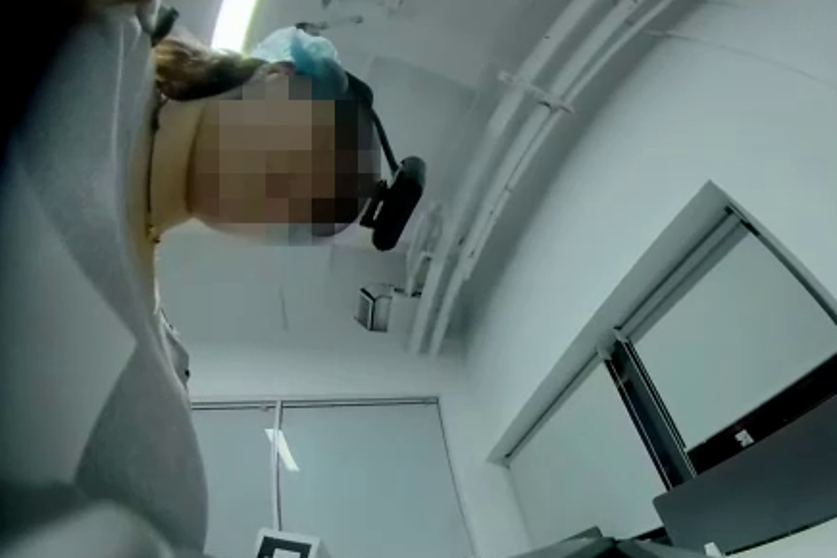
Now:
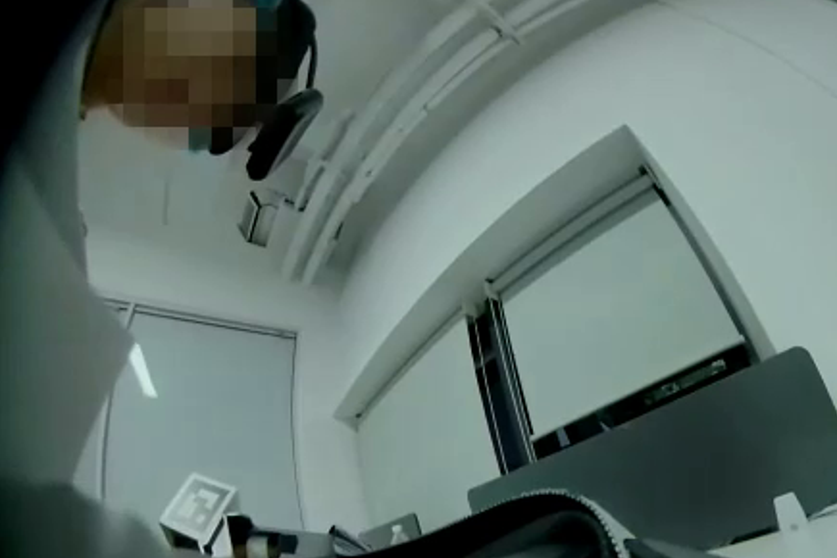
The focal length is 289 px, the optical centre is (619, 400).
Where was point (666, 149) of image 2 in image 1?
[753, 198]
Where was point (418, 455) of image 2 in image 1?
[578, 480]
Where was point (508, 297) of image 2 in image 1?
[638, 338]
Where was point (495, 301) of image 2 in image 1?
[626, 343]
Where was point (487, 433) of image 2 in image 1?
[647, 454]
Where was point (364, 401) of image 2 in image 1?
[514, 443]
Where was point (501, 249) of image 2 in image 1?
[624, 301]
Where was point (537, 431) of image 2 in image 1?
[689, 444]
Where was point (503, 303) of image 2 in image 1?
[633, 343]
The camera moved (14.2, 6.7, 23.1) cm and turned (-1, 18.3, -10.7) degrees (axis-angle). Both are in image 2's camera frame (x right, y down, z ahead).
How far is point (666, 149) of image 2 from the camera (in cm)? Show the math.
Match in image 1: (753, 198)
Lens distortion: too large to triangulate
Depth ~ 57.1 cm
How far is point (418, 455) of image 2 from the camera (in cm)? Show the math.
Match in image 1: (578, 480)
Lens distortion: too large to triangulate
Depth ~ 113.0 cm
